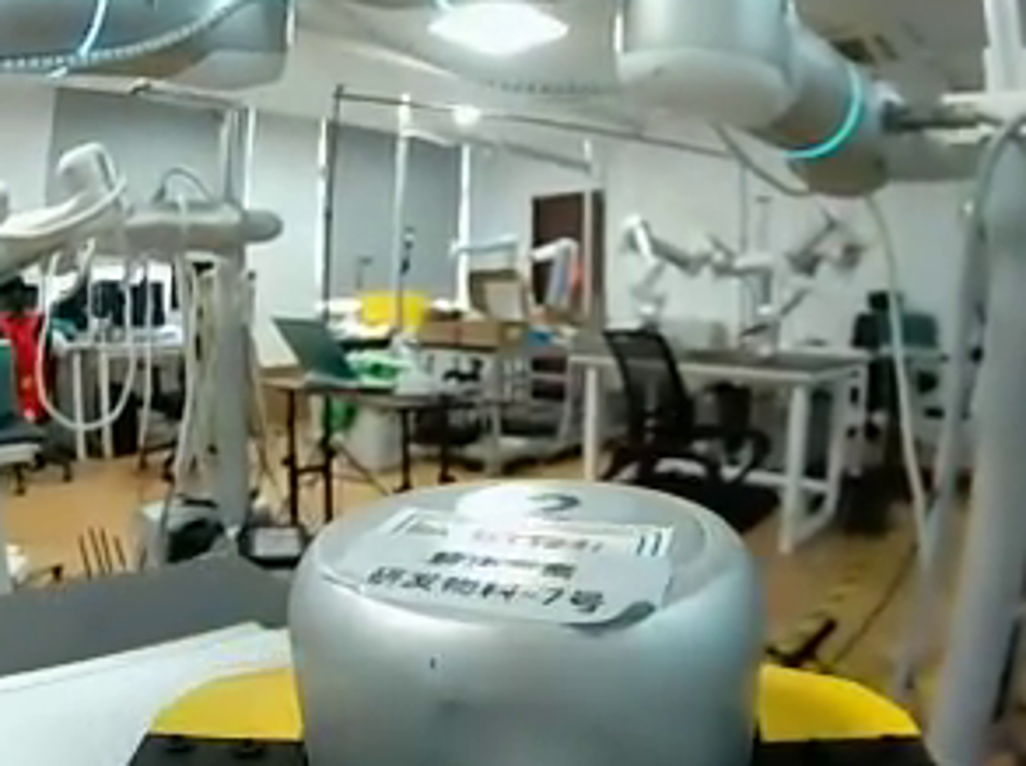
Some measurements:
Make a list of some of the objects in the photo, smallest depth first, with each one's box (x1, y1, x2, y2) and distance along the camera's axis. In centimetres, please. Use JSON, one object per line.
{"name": "laptop", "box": [273, 318, 389, 392], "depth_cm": 236.3}
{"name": "white desk", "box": [571, 350, 868, 553], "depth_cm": 319.5}

